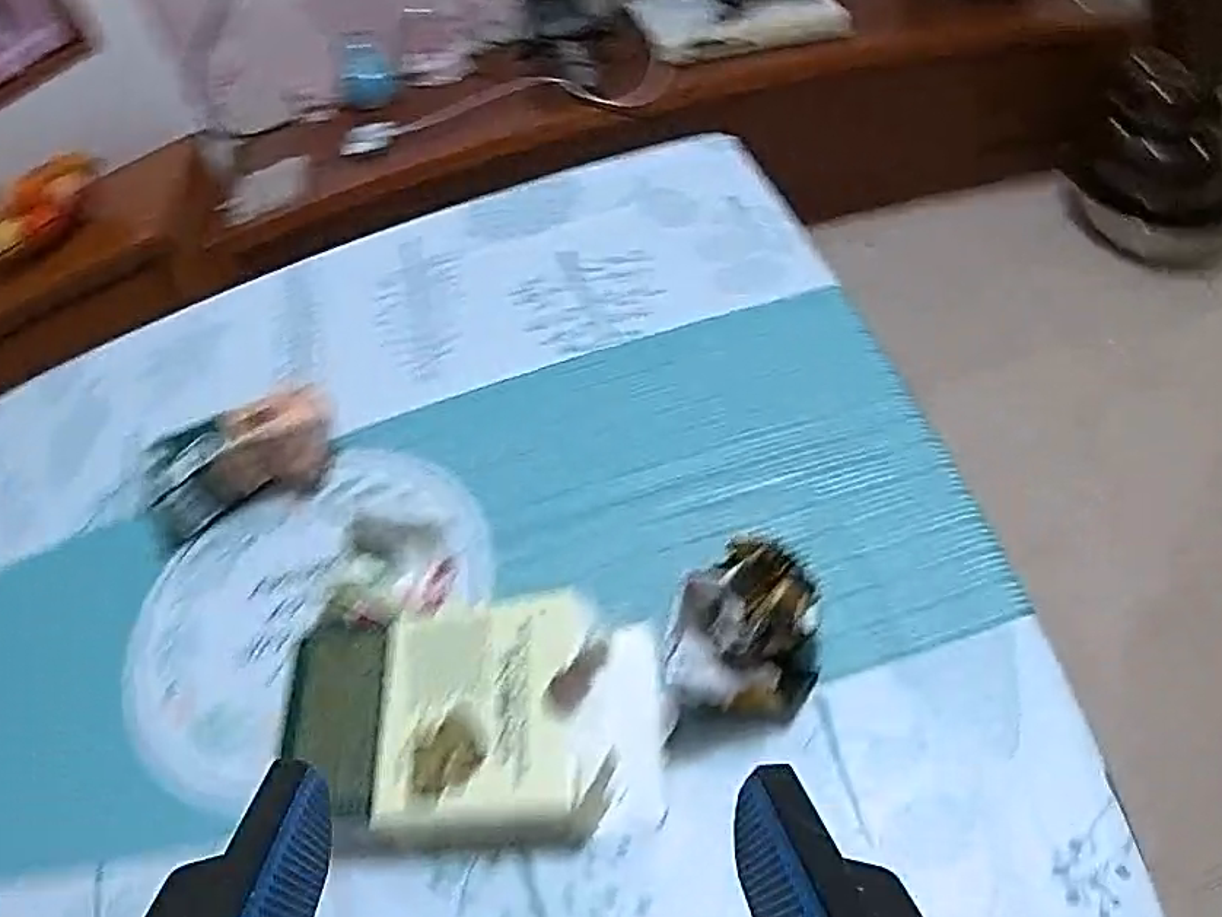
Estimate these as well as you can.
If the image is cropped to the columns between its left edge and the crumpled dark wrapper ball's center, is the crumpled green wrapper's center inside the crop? yes
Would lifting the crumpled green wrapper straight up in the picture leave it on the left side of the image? yes
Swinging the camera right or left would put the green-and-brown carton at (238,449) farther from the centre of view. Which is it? right
